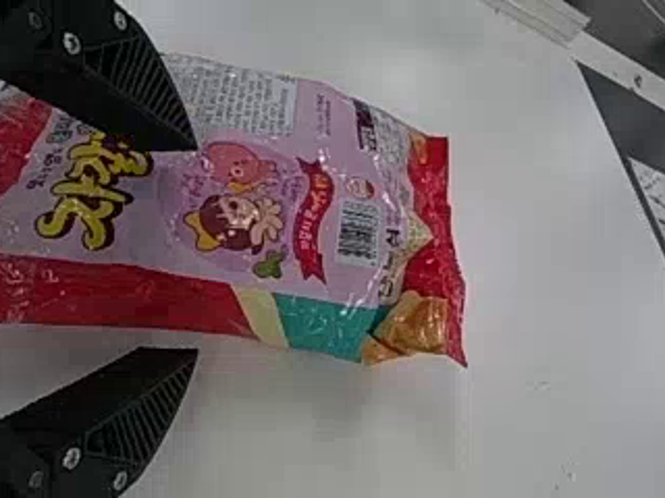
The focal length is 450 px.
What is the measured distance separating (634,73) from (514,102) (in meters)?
3.703

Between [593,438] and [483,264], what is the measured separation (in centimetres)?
13.0

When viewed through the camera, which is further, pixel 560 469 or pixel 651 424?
pixel 651 424

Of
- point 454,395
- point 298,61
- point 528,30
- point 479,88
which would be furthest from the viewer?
point 528,30

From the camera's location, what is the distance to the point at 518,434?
0.839 ft

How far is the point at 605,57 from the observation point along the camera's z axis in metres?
3.162

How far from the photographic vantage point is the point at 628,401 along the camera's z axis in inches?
12.08

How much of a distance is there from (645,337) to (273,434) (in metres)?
0.317

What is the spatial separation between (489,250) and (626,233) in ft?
0.645

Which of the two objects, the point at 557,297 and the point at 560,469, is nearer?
the point at 560,469

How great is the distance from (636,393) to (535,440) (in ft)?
0.378

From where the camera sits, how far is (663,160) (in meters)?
2.656

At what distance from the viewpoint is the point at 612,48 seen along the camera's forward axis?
10.991 ft

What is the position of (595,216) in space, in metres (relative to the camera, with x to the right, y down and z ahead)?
(0.250, -0.031, 0.418)

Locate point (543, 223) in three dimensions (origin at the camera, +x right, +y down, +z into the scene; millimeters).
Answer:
(179, -22, 376)

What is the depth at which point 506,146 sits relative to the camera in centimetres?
41.6

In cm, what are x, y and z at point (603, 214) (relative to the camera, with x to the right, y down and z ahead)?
(26.3, -3.3, 42.6)

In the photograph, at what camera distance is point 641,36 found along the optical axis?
3917mm

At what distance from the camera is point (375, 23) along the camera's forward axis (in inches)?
17.02

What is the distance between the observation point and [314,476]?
20.0 cm

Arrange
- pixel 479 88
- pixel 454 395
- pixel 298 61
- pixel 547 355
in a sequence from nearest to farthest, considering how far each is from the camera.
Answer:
pixel 454 395
pixel 547 355
pixel 298 61
pixel 479 88

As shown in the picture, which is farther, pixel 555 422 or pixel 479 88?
pixel 479 88

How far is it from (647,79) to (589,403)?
4032 mm
